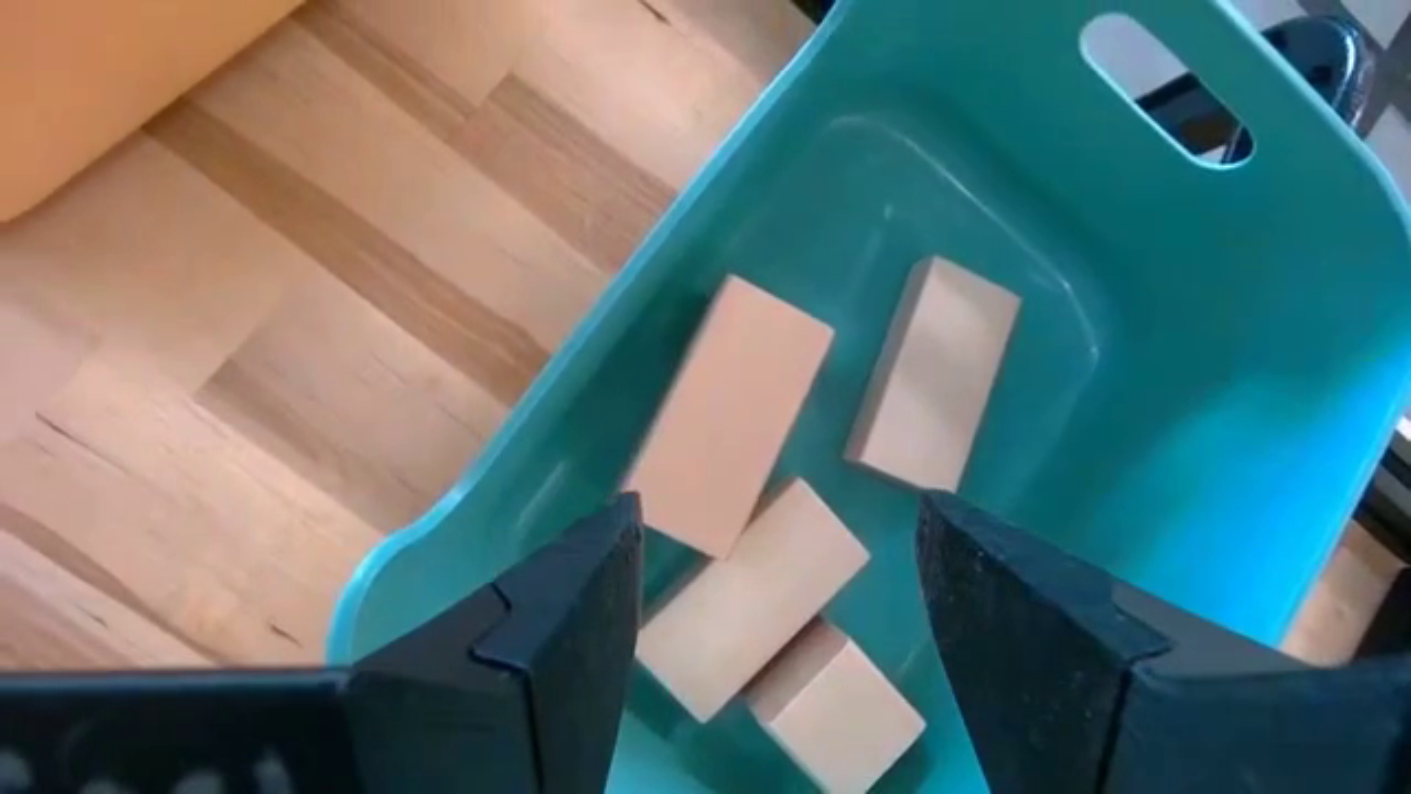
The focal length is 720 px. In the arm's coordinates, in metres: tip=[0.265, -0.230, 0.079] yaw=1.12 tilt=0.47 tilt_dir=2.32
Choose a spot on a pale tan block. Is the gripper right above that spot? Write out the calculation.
Pale tan block: pixel (713, 444)
Where the gripper would land: (718, 496)
Offset right in the image ≈ -0.001 m
Offset up in the image ≈ 0.012 m
Image right, in the arm's axes = (cos(yaw), sin(yaw)) = (cos(1.12), sin(1.12)) = (0.436, 0.900)
Image up, in the arm's axes = (-sin(yaw), cos(yaw)) = (-0.900, 0.436)
Move = offset right × image right + offset up × image up = -0.001 × (0.436, 0.900) + 0.012 × (-0.900, 0.436) = (-0.011, 0.004) m
New position = tip + move = (0.265, -0.230) + (-0.011, 0.004) = (0.254, -0.226) m
Length of the move = √((-0.011)² + 0.004²) = 0.012 m
Lined up (within 0.02 m)? 0.012 < 0.02, so yes
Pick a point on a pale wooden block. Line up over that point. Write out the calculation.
Pale wooden block: pixel (746, 603)
Where the gripper would land: (718, 496)
Offset right in the image ≈ 0.010 m
Offset up in the image ≈ -0.027 m
Image right, in the arm's axes = (cos(yaw), sin(yaw)) = (cos(1.12), sin(1.12)) = (0.436, 0.900)
Image up, in the arm's axes = (-sin(yaw), cos(yaw)) = (-0.900, 0.436)
Move = offset right × image right + offset up × image up = 0.010 × (0.436, 0.900) + (-0.027) × (-0.900, 0.436) = (0.029, -0.003) m
New position = tip + move = (0.265, -0.230) + (0.029, -0.003) = (0.294, -0.233) m
Length of the move = √(0.029² + (-0.003)²) = 0.029 m
Lined up already (within 0.02 m)? 0.029 ≥ 0.02, so no
